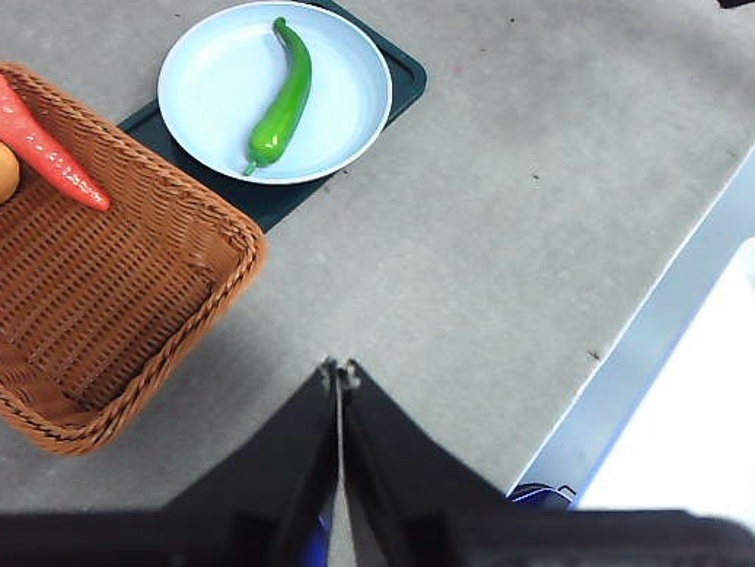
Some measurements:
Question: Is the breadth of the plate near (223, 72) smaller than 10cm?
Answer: no

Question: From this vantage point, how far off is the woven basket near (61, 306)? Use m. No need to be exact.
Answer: 0.49m

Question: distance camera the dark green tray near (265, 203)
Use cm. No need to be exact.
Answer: 54cm

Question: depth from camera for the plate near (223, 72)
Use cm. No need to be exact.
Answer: 60cm

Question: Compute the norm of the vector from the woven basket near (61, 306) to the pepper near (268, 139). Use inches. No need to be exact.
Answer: 8in

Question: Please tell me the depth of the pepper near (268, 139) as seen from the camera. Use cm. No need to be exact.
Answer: 54cm

